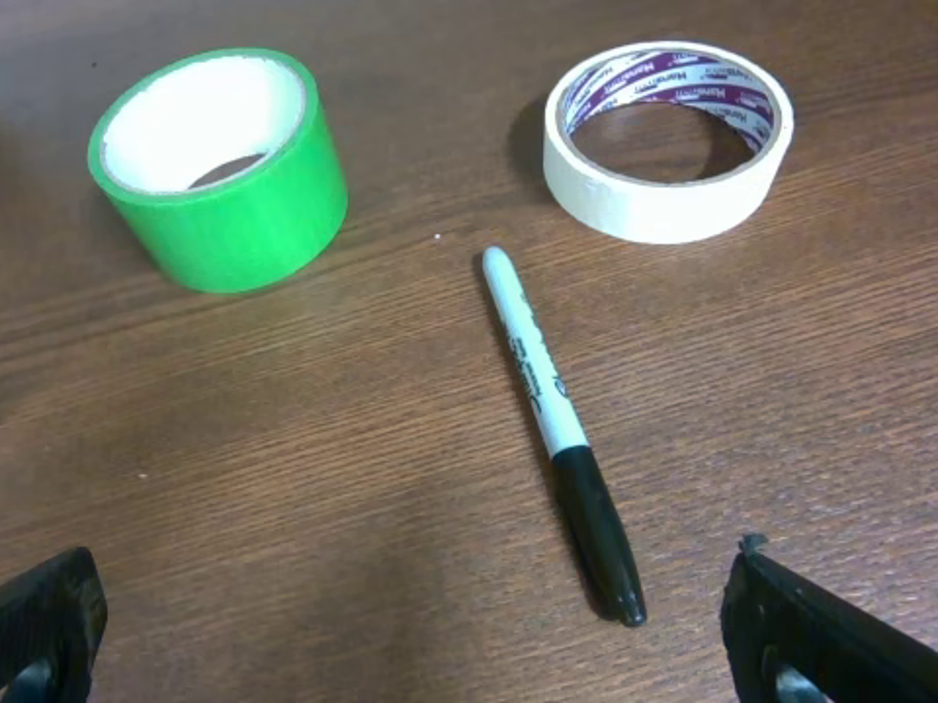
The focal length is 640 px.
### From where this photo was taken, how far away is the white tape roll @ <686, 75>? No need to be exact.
The depth is 264 mm.

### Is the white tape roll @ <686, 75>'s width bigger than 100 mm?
No

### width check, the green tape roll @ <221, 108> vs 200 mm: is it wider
No

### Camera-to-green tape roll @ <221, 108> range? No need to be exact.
Close to 273 mm.

